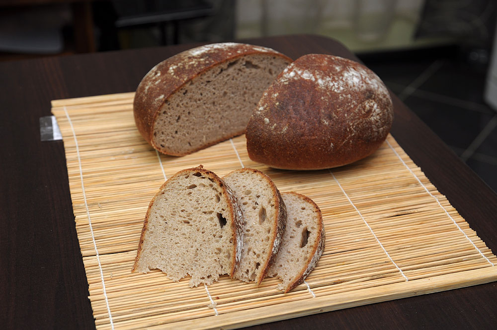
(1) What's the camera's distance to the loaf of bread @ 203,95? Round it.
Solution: 92cm
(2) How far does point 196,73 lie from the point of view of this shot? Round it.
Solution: 90cm
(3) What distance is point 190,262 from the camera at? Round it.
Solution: 75cm
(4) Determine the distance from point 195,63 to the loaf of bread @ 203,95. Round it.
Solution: 4cm
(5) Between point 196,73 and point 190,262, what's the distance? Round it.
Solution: 24cm
